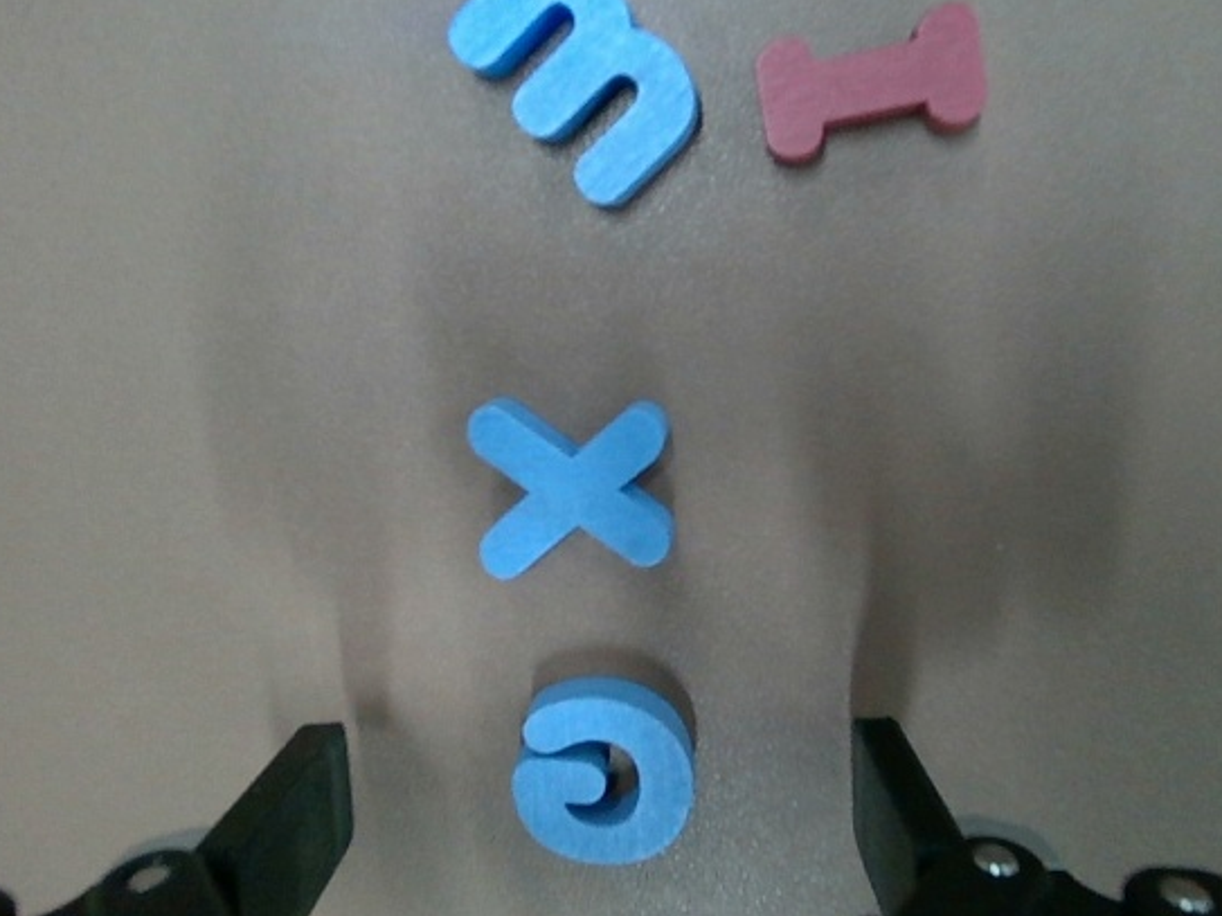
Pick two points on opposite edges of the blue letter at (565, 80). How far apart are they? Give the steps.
True span ≈ 2.2 cm
Opposite edges: (520, 123), (630, 20)
Span in the image = sqrt((630 - 520)^2 + (123 - 20)^2) = 151 px
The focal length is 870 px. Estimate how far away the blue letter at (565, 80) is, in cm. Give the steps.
Depth = focal length * true span / span in the image = 870 * 2.2 / 151 = 12.7 cm
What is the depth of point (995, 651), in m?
0.144
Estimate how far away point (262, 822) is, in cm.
11.7
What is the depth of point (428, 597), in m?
0.152
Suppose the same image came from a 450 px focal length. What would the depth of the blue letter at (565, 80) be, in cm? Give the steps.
Depth = focal length * true span / span in the image = 450 * 2.2 / 151 = 6.6 cm
